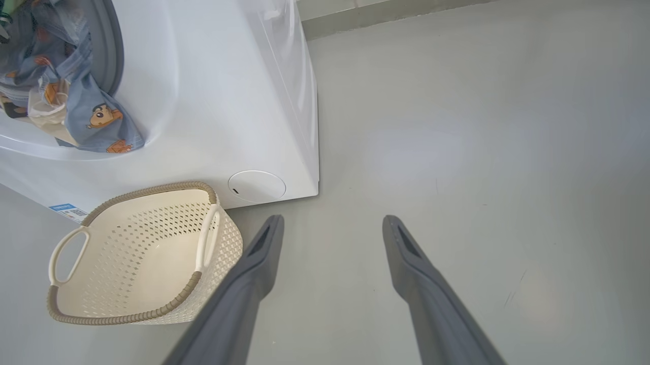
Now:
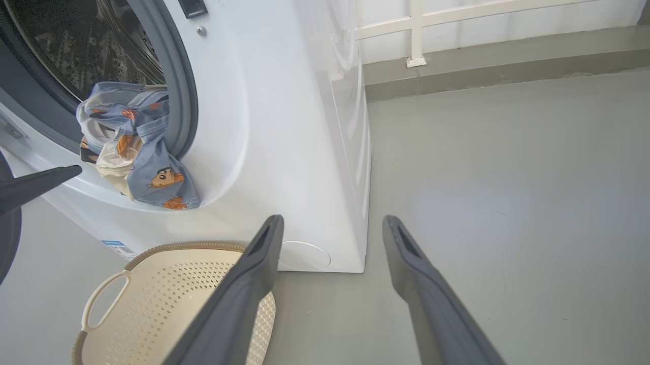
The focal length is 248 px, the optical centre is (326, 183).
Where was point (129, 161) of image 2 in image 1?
[61, 106]
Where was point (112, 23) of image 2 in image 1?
out of view
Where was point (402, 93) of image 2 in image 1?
[344, 27]
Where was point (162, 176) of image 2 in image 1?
[99, 114]
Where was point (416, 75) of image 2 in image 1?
[354, 6]
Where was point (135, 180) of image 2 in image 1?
[73, 122]
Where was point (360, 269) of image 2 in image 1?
[315, 193]
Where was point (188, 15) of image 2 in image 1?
out of view
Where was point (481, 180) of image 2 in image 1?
[416, 103]
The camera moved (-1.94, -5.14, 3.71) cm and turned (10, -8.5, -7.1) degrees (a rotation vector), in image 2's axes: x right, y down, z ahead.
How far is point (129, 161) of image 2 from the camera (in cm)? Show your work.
Match in image 1: (61, 106)
Lens distortion: too large to triangulate
Depth by eye: about 31.1 cm
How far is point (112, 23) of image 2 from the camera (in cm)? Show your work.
Match in image 1: out of view, so can't triangulate
Depth by eye: about 48.4 cm
